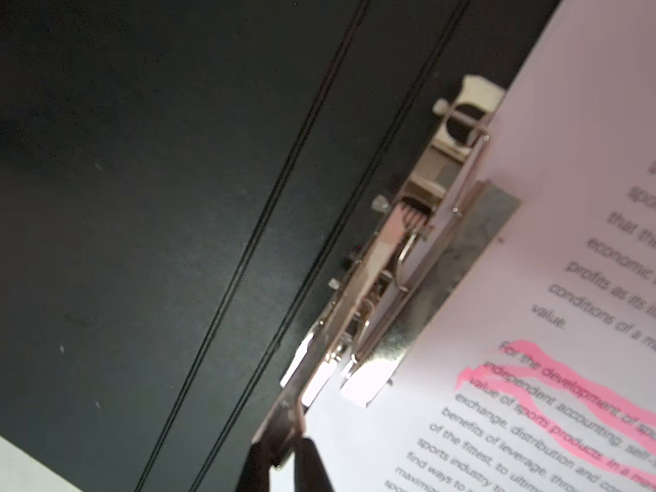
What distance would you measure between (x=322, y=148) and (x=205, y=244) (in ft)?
0.148

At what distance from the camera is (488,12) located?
89 mm

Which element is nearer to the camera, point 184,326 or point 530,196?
point 530,196

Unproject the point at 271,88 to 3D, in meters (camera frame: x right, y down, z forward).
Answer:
(-0.015, -0.039, 0.098)

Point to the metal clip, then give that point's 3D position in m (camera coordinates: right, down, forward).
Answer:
(402, 258), at (0.019, 0.003, 0.108)

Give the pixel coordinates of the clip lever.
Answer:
[286, 416]

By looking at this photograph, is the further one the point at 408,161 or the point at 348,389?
the point at 348,389

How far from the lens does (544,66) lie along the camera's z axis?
92 mm

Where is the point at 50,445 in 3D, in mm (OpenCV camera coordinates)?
(-124, 84, 155)

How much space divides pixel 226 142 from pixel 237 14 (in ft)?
0.098

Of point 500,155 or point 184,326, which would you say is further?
point 184,326

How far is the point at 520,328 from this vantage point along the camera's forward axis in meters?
0.111

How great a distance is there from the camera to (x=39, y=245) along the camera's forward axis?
0.122m

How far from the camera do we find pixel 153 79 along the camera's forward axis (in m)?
0.101

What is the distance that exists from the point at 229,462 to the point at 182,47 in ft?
0.443

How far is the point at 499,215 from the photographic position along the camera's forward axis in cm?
10.2

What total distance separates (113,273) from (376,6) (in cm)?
10.9

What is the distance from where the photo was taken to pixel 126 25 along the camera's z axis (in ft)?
0.319

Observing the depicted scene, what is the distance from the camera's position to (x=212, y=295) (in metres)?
0.120
